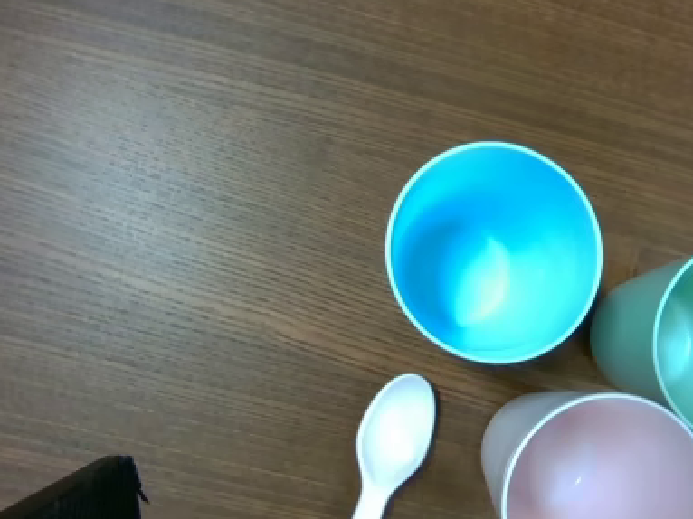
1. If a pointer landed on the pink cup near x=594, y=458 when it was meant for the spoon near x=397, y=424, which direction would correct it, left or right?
left
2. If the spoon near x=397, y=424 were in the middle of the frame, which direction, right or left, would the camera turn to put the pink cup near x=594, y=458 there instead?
right
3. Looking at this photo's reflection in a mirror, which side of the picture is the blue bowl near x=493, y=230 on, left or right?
left
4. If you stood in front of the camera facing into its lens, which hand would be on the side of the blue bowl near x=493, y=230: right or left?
left
